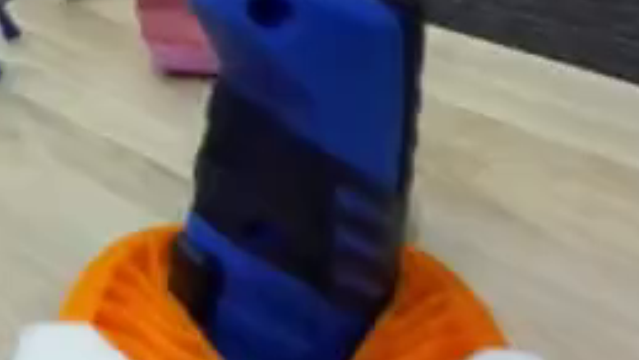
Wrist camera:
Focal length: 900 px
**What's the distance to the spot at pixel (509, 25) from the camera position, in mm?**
2377 millimetres from the camera.

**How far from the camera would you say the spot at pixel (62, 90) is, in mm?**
Looks like 896 millimetres.

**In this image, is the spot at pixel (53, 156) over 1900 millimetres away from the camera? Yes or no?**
No.

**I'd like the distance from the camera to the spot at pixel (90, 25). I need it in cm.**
Around 96.8 centimetres.

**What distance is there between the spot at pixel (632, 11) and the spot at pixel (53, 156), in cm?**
Around 188.8 centimetres, point to point.

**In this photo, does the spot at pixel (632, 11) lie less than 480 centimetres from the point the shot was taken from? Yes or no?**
Yes.

